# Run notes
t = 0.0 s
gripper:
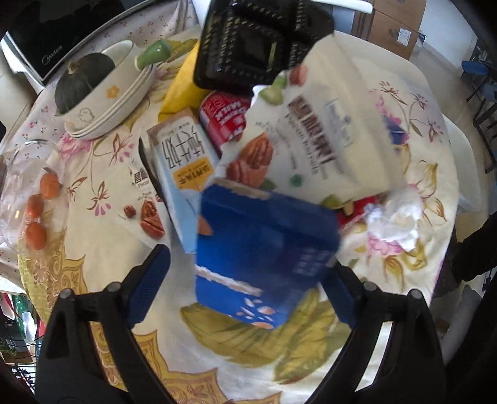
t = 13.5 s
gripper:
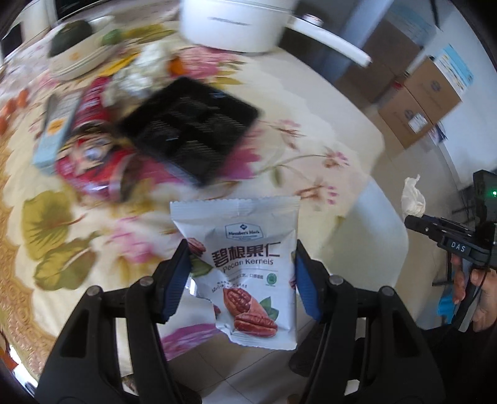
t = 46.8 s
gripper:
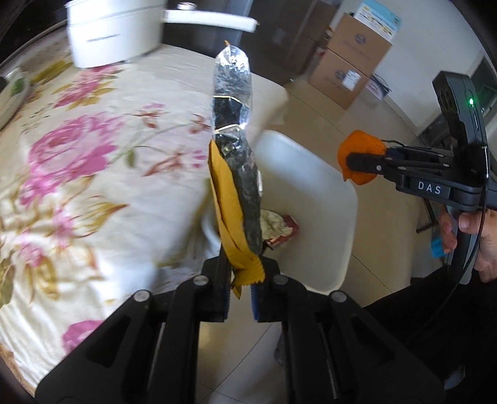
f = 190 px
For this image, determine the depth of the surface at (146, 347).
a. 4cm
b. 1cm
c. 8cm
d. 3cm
a
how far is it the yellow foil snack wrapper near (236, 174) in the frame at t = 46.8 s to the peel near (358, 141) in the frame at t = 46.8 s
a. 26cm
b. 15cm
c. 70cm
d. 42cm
b
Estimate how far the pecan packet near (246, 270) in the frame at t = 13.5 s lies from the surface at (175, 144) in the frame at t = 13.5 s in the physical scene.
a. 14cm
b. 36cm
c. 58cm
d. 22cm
a
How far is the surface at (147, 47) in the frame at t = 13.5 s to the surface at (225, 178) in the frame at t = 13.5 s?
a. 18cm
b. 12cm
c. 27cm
a
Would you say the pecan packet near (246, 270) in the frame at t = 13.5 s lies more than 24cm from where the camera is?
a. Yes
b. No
b
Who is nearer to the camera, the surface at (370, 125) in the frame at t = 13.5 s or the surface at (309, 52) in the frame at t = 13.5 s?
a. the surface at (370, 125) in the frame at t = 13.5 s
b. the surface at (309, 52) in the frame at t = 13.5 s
a
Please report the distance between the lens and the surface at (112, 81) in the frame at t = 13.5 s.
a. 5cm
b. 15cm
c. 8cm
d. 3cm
b
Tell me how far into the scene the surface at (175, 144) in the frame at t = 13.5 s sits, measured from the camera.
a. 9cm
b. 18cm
b
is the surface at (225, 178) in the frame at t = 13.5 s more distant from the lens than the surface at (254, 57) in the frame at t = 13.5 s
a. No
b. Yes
a
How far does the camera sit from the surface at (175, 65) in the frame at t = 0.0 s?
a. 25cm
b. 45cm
a
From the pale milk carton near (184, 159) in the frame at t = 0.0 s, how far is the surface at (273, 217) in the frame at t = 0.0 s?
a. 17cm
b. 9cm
b
